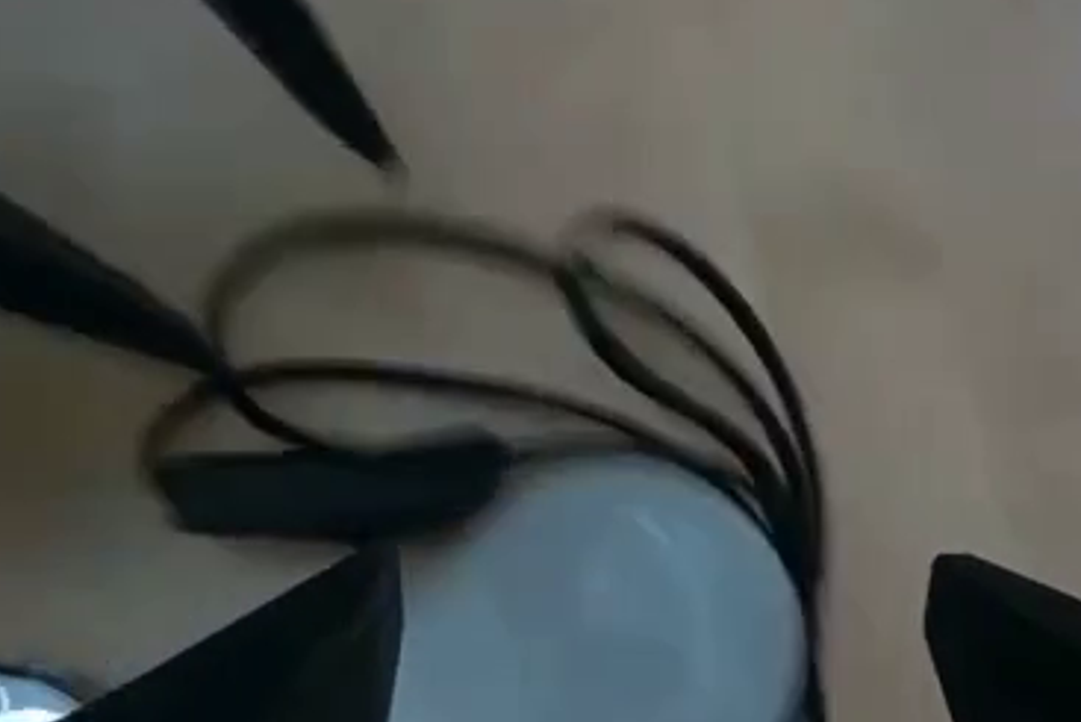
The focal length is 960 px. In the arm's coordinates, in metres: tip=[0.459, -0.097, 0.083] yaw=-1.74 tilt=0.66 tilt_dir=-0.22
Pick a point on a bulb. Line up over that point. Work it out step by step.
Bulb: pixel (593, 626)
Spot straight below the gripper: (605, 639)
Error right in the picture ≈ -0.001 m
Error up in the picture ≈ 0.003 m
Picture right, in the arm's axes = (cos(yaw), sin(yaw)) = (cos(-1.74), sin(-1.74)) = (-0.168, -0.986)
Picture up, in the arm's axes = (-sin(yaw), cos(yaw)) = (0.986, -0.168)
Move = error right × picture right + error up × picture up = -0.001 × (-0.168, -0.986) + 0.003 × (0.986, -0.168) = (0.003, 0.000) m
Target = tip + move = (0.459, -0.097) + (0.003, 0.000) = (0.462, -0.097) m
Length of the move = √(0.003² + 0.000²) = 0.003 m
Lined up before the move (within 0.02 m)? 0.003 < 0.02, so yes
